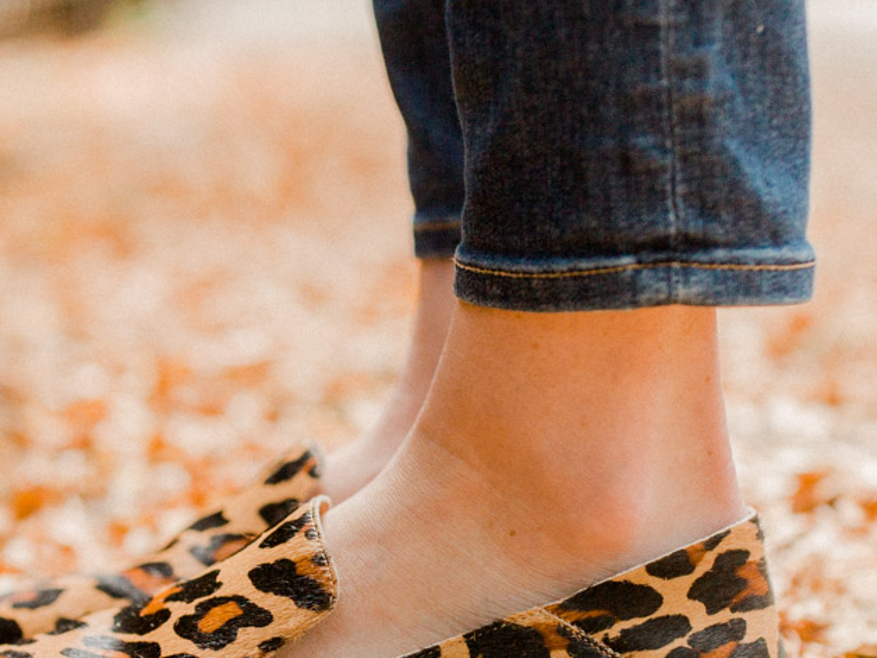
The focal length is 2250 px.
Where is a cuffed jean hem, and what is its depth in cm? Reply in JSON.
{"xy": [637, 283], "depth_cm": 58.4}
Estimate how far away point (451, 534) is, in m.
0.64
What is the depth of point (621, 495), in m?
0.62
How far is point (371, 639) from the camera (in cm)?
64.0
